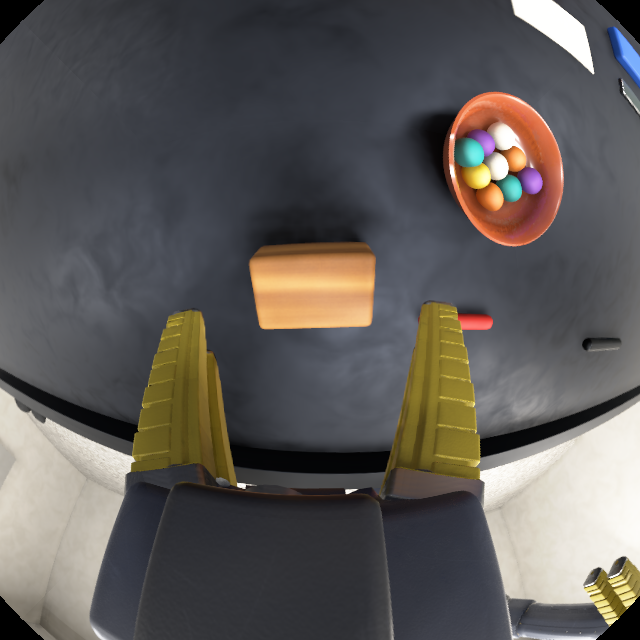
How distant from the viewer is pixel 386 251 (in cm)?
20.4

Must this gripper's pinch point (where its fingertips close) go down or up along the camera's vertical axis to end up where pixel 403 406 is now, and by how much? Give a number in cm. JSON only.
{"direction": "down", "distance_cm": 3.1}

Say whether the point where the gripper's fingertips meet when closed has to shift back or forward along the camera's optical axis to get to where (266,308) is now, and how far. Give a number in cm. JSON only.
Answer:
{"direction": "forward", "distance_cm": 4.1}

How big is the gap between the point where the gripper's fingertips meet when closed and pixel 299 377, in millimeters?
143

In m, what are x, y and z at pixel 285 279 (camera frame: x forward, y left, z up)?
(0.176, 0.024, 0.028)

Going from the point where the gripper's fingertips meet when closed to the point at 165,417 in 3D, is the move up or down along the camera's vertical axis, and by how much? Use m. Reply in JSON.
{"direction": "down", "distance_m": 0.022}

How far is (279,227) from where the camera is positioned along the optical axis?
0.20 m

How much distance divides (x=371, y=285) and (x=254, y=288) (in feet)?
0.28

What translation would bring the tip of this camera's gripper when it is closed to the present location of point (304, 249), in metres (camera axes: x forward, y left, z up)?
(0.034, 0.006, 0.060)

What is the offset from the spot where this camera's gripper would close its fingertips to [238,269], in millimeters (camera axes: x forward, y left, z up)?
(66, 66, 53)

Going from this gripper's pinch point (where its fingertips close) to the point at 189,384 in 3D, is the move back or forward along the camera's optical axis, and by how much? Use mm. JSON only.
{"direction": "back", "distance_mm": 63}

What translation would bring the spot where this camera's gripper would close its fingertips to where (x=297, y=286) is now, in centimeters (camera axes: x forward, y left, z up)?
(3.2, 1.1, 3.3)

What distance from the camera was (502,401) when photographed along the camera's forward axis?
12.36 inches

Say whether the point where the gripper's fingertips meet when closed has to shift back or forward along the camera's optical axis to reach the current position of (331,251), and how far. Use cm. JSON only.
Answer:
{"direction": "forward", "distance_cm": 2.6}

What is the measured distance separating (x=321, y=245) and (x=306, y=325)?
63 millimetres

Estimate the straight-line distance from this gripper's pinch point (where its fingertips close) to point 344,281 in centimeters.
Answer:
5.2

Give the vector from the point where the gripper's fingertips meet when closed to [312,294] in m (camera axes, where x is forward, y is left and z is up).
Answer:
(0.036, 0.000, 0.027)

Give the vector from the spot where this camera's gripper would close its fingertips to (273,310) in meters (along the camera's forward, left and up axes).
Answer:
(0.042, 0.030, 0.016)

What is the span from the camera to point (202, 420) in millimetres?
73

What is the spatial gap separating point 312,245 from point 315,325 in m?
0.06
